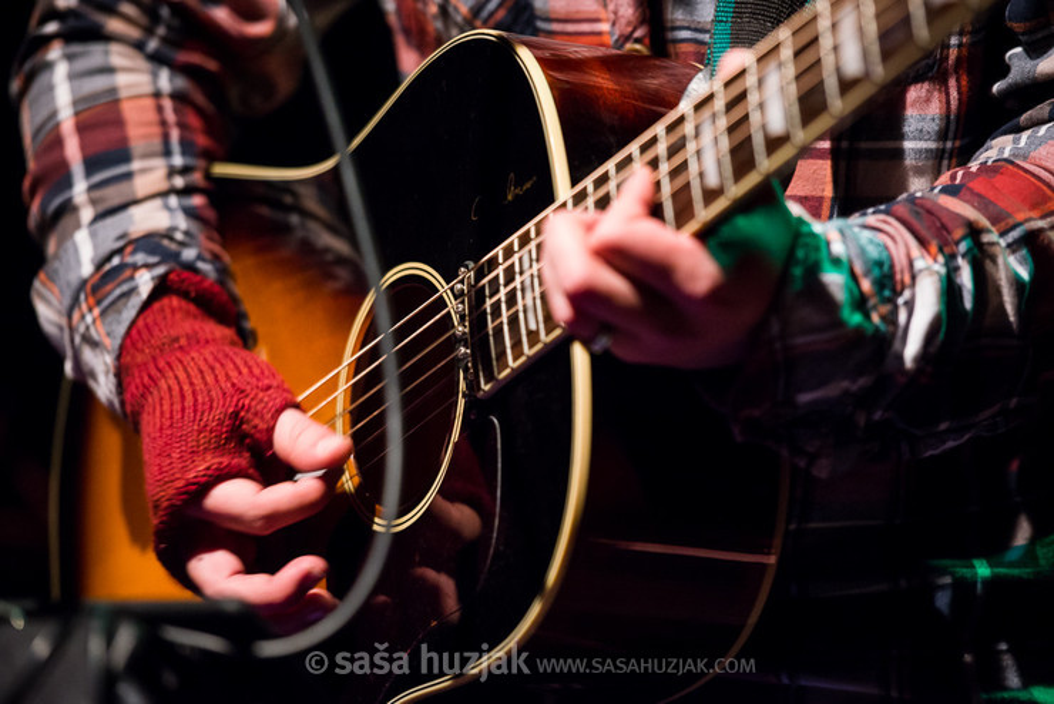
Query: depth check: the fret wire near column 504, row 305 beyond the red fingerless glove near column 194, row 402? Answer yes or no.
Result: No.
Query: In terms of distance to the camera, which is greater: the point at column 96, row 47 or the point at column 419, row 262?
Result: The point at column 96, row 47.
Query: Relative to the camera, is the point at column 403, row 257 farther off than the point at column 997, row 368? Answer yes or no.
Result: Yes.
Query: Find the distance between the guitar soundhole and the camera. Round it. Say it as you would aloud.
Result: Fifty-six centimetres.
